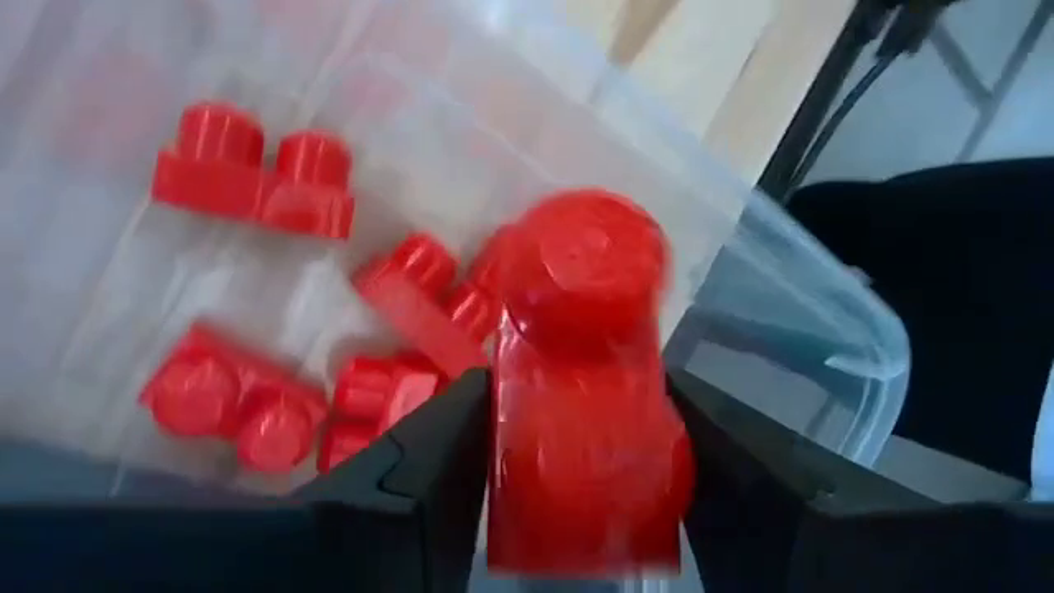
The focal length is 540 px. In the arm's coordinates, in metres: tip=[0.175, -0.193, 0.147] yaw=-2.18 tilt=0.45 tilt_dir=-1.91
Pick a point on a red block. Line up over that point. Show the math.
Red block: pixel (585, 387)
Going straight down, the gripper lands at: (420, 280)
Gap right in the image ≈ -0.012 m (measured in the arm's xy plane; from this camera angle, the point appears right of the landing spot)
Gap up in the image ≈ 0.011 m (measured in the arm's xy plane; from this camera angle, the point appears below the landing spot)
Image right, in the arm's axes = (cos(yaw), sin(yaw)) = (cos(-2.18), sin(-2.18)) = (-0.572, -0.820)
Image up, in the arm's axes = (-sin(yaw), cos(yaw)) = (0.820, -0.572)
Move = gap right × image right + gap up × image up = -0.012 × (-0.572, -0.820) + 0.011 × (0.820, -0.572) = (0.016, 0.004) m
Target = tip + move = (0.175, -0.193) + (0.016, 0.004) = (0.191, -0.189) m
Distance to move = √(0.016² + 0.004²) = 0.016 m
Lined up to begin with (within 0.02 m)? 0.016 < 0.02, so yes
